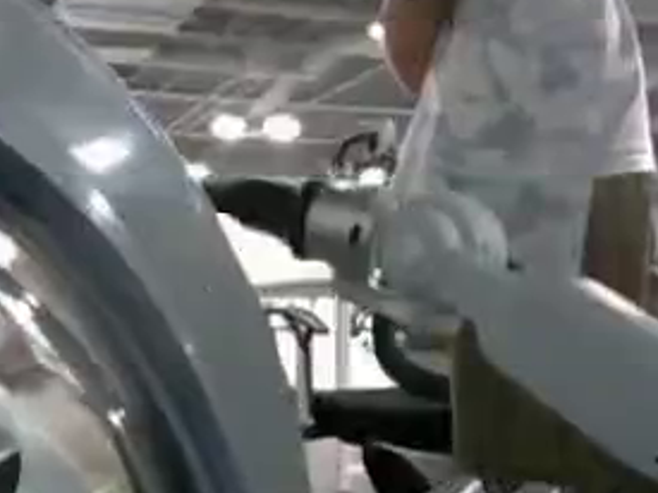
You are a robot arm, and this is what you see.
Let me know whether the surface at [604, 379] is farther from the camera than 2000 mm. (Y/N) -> N
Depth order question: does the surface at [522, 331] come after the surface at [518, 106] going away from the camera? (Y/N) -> N
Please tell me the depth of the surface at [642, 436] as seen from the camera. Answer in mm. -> 637 mm
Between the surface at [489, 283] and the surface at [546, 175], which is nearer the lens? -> The surface at [489, 283]
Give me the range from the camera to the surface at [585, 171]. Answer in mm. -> 1135 mm
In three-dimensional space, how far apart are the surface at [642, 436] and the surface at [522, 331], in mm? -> 112 mm
